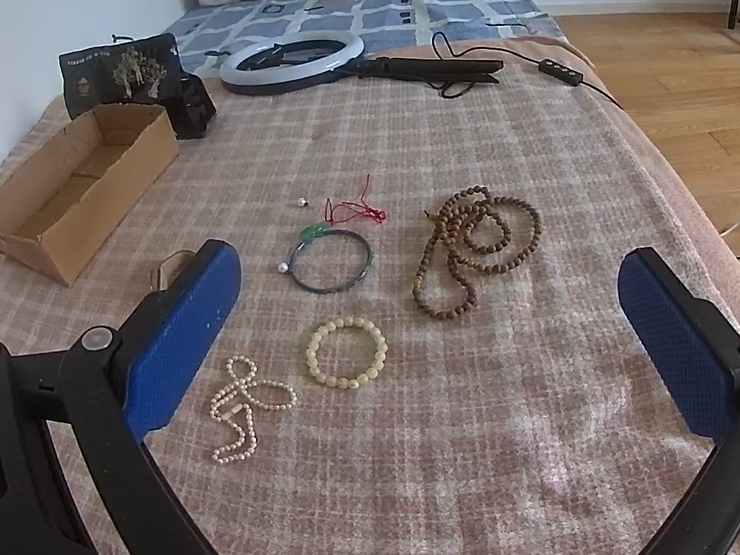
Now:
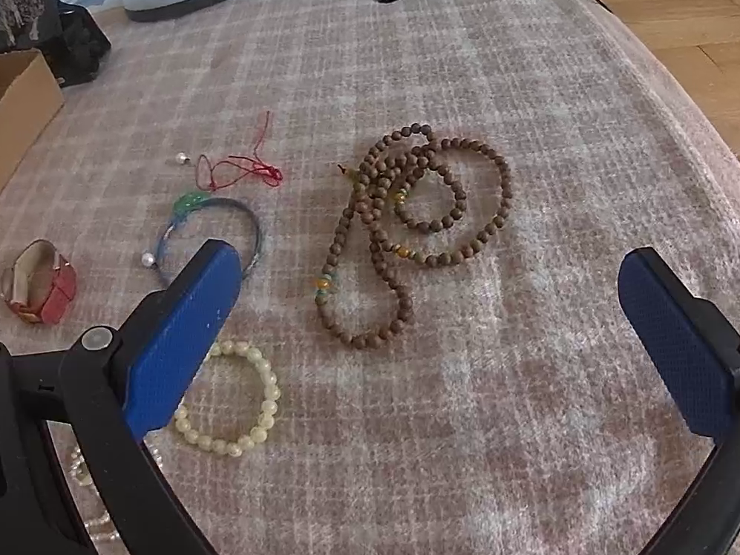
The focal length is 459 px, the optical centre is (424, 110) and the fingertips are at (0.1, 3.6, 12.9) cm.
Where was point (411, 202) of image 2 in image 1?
[474, 235]
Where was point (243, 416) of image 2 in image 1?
[360, 364]
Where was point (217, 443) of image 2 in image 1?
[341, 380]
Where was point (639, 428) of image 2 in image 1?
[619, 370]
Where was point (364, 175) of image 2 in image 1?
[444, 217]
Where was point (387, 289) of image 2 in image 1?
[459, 285]
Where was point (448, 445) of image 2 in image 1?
[498, 375]
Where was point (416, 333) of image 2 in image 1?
[478, 311]
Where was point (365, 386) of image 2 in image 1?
[445, 342]
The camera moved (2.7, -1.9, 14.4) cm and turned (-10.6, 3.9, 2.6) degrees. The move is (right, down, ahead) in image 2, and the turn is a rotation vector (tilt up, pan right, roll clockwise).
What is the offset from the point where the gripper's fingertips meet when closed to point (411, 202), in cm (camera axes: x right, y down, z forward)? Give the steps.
Match in image 1: (474, 235)
Lens distortion: too large to triangulate
Estimated depth: about 26.6 cm
Right of the camera = (x - centre x) * depth / focal length = (411 - 424) * 26.6 / 459 = -0.8 cm
Down from the camera = (y - centre y) * depth / focal length = (202 - 110) * 26.6 / 459 = 5.3 cm
From the fingertips = (right, down, depth) - fingertips = (-0.8, 5.3, 26.6) - (0.1, 3.6, 12.9) = (-0.9, 1.7, 13.7) cm
Would closing now pinch that exact spot? no
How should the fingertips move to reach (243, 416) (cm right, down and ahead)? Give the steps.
Match in image 1: (360, 364)
Lens distortion: too large to triangulate
Estimated depth: about 17.0 cm
Right of the camera: about -8.6 cm
Down from the camera: about 14.6 cm
From the fingertips = (right, down, depth) - fingertips = (-8.6, 14.6, 17.0) - (0.1, 3.6, 12.9) = (-8.7, 11.0, 4.1) cm
Would closing now pinch that exact spot? no
